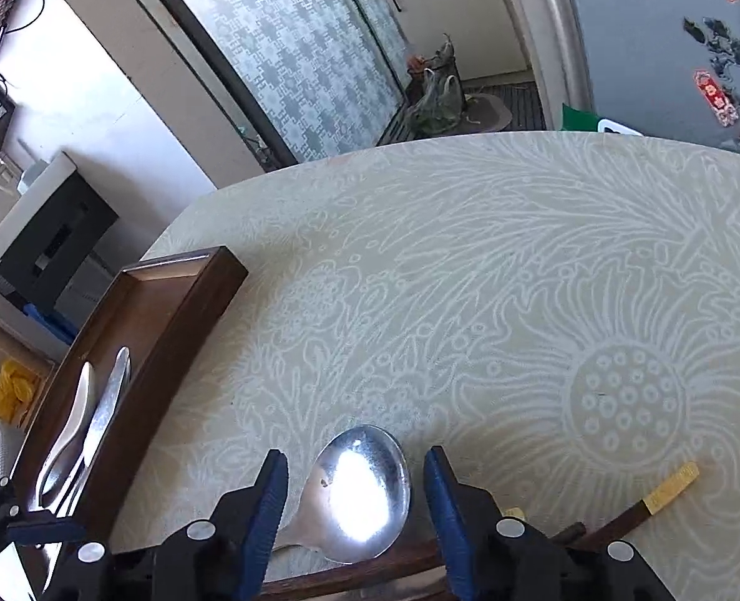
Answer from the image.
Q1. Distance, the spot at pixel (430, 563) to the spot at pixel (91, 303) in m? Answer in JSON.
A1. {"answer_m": 1.243}

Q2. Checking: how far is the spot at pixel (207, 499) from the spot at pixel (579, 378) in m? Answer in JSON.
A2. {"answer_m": 0.169}

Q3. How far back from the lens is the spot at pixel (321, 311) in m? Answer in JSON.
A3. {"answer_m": 0.201}

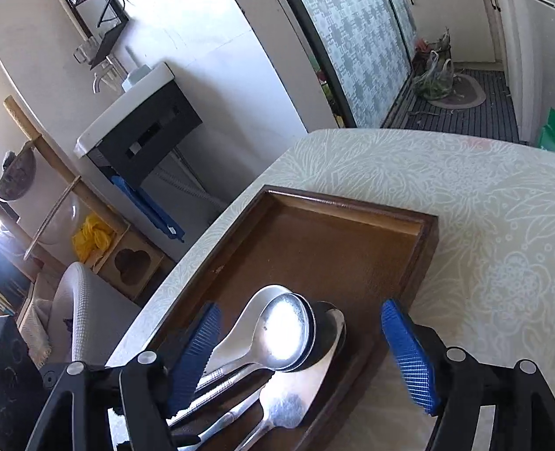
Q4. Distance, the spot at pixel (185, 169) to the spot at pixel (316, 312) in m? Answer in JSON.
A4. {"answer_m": 1.091}

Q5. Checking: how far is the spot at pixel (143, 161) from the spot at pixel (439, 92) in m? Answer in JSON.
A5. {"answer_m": 1.510}

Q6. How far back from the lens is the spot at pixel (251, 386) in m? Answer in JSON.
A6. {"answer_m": 0.166}

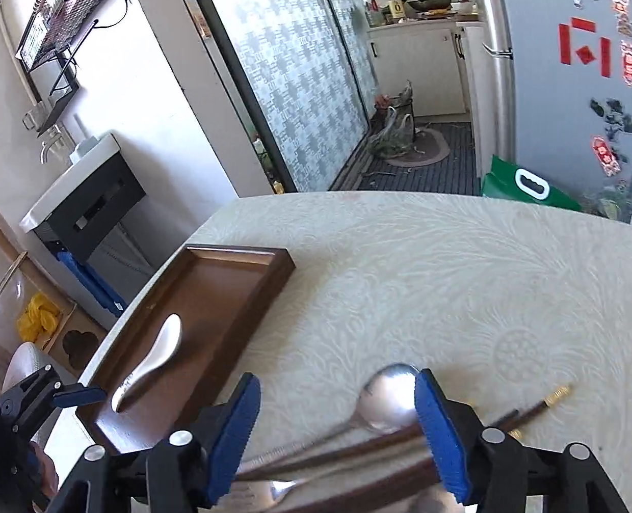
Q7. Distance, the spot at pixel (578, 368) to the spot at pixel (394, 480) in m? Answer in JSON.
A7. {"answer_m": 0.156}

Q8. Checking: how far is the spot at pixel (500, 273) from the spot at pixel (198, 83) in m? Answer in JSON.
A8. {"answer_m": 0.743}

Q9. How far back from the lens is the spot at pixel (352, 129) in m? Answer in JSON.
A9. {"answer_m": 1.538}

